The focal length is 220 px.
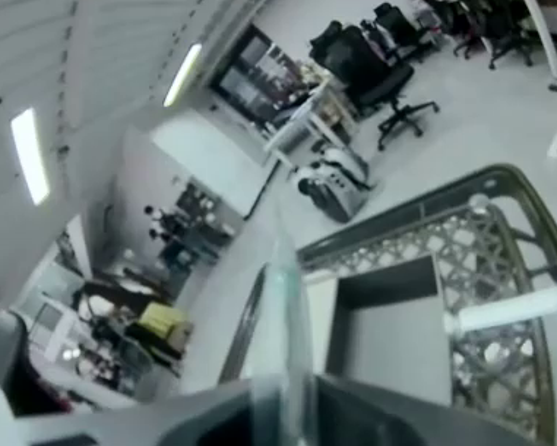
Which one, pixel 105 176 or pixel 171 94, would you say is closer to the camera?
pixel 171 94

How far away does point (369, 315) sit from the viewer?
0.824ft

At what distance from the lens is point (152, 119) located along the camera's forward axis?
3838 mm

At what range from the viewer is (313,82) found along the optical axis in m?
2.609

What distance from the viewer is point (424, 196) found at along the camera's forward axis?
1.052 ft

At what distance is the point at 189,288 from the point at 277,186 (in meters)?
2.550

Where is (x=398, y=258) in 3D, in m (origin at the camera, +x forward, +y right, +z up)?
(0.303, 0.183, -0.049)

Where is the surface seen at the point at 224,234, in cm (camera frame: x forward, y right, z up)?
(448.5, -111.4, -22.3)

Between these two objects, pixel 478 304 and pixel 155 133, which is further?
pixel 155 133

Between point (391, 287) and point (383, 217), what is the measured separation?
17.0 cm

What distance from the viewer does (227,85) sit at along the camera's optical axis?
5173 millimetres

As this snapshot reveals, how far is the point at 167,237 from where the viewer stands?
4395mm

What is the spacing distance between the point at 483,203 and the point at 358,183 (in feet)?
4.863

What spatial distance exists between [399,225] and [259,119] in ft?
6.542

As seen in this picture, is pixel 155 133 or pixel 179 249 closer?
pixel 155 133

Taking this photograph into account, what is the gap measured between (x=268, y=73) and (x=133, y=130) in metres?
3.157

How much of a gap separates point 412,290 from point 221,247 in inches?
171.71

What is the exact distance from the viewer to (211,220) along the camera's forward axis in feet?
13.064

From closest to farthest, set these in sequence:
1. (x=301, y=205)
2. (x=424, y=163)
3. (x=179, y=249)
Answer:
(x=424, y=163), (x=301, y=205), (x=179, y=249)

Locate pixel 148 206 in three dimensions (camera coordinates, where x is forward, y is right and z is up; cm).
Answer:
(386.5, -241.8, 36.4)

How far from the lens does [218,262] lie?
408.7 centimetres

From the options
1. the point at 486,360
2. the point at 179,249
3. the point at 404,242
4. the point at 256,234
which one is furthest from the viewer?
the point at 179,249

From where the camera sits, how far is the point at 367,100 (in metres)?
1.660
